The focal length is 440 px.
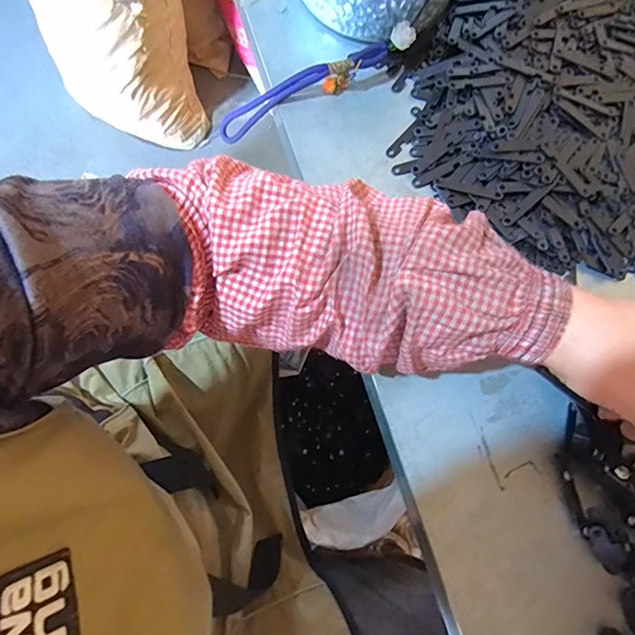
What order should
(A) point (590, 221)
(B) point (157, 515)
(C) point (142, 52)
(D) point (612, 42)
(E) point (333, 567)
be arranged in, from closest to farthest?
(B) point (157, 515) → (A) point (590, 221) → (D) point (612, 42) → (E) point (333, 567) → (C) point (142, 52)

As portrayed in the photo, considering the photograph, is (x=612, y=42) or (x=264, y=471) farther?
(x=264, y=471)

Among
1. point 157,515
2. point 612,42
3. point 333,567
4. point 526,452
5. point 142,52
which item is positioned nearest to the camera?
point 157,515

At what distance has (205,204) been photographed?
0.25m

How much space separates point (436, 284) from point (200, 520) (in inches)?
12.64

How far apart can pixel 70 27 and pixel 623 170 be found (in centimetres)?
116.6

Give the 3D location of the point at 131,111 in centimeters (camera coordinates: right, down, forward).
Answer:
(-48.3, -53.4, 115.2)

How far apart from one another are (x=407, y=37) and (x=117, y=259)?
0.939 feet

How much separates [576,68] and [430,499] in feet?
1.17

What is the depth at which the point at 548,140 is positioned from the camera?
34.0 cm

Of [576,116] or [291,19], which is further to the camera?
[291,19]

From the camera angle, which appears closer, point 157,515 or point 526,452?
point 157,515

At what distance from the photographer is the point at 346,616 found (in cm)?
45.3

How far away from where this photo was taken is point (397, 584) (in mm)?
499

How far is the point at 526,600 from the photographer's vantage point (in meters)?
0.28

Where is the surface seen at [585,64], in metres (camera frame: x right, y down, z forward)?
(0.219, -0.208, 0.364)

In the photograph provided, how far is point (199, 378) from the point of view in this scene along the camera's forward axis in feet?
1.59

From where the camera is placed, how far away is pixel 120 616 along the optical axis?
0.22 meters

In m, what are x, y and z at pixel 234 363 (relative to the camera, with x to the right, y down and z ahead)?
(-0.094, 0.052, 0.502)

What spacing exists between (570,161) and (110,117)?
1220 mm

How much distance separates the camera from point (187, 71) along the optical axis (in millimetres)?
1184

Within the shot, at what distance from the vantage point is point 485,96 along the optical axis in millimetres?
354

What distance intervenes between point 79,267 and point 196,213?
0.08 meters
